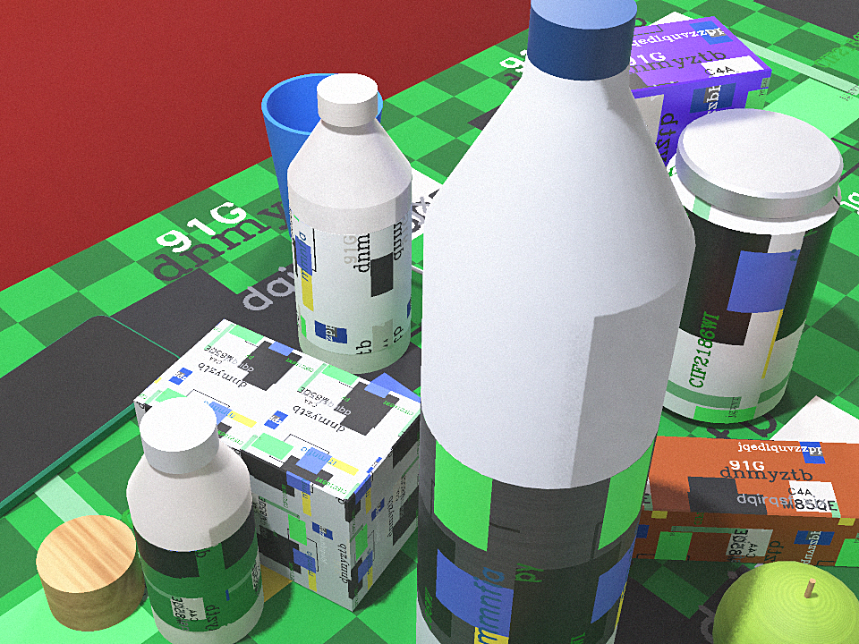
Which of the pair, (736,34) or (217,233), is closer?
(217,233)

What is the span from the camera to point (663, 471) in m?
0.57

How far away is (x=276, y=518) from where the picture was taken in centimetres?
53.9

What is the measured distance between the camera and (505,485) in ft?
1.34

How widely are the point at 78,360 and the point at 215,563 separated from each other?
213mm

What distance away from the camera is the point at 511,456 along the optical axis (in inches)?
15.72

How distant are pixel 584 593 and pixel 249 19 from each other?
742mm

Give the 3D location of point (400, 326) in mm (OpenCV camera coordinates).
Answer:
(-16, 2, 668)

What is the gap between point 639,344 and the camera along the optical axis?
14.68 inches

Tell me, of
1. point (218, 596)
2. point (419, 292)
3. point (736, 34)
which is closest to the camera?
point (218, 596)

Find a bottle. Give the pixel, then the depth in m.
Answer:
(352, 233), 0.608 m

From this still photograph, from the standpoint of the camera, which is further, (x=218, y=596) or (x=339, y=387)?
(x=339, y=387)

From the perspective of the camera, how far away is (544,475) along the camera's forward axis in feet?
1.32

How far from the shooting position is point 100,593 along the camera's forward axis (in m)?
0.53

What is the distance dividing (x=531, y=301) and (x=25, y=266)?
75.0 cm

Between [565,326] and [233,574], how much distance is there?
223 millimetres

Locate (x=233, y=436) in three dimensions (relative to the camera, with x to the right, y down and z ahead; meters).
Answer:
(-0.087, 0.050, 0.528)

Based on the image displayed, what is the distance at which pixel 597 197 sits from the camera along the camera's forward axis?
1.144ft
